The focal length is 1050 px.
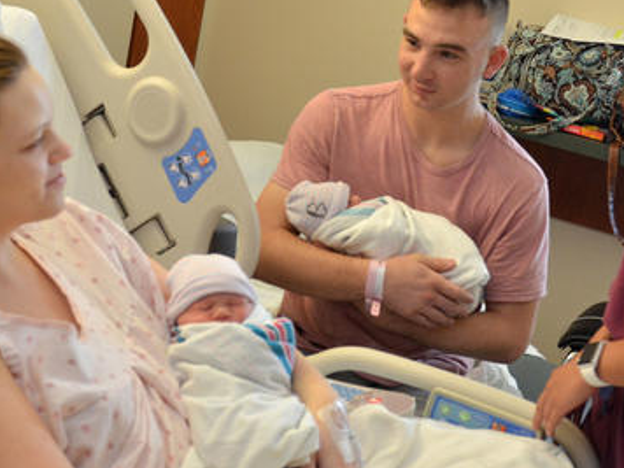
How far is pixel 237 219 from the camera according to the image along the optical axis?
210 centimetres

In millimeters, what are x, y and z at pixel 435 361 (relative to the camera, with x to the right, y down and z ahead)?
(260, 269, 2204)

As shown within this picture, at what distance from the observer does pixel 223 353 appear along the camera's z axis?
1494mm

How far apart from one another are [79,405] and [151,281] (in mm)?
412

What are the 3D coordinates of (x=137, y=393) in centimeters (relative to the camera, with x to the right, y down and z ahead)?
(-23, 21, 142)

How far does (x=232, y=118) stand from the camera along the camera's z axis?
4.61 metres

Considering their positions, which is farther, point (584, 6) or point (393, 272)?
point (584, 6)

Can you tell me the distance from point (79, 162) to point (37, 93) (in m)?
0.85

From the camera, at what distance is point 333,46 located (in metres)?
4.31

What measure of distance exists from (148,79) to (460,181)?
0.67m

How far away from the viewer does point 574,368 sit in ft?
5.61

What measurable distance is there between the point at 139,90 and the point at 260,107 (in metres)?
2.41

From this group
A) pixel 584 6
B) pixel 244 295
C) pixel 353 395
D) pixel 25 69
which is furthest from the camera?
pixel 584 6

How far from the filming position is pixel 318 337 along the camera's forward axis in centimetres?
225

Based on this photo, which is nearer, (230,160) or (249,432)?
(249,432)

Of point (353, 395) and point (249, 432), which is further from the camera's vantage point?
point (353, 395)

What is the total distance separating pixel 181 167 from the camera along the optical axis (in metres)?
2.14

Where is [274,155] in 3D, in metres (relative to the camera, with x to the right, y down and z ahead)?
(-0.14, -0.29, 3.89)

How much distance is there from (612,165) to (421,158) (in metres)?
1.41

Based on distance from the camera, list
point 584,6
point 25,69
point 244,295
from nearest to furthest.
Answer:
point 25,69
point 244,295
point 584,6

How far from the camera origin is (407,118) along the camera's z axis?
2238mm

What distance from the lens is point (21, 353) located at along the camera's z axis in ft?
4.14

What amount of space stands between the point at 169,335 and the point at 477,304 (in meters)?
0.73
